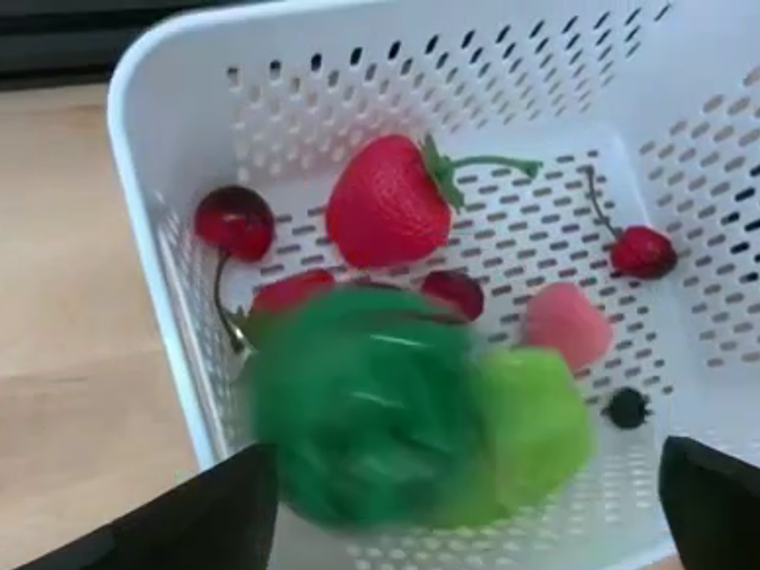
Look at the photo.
Question: hmm, the cherry... left of my hand or right?
Answer: left

Question: Relative to my gripper, is the strawberry on the left or the right?
Answer: left

Question: if the hand moves 28 centimeters straight ahead, does it still fall short of the cherry
Answer: no

Question: Along the viewing direction, how far away is the strawberry?
Answer: about 20.1 centimeters

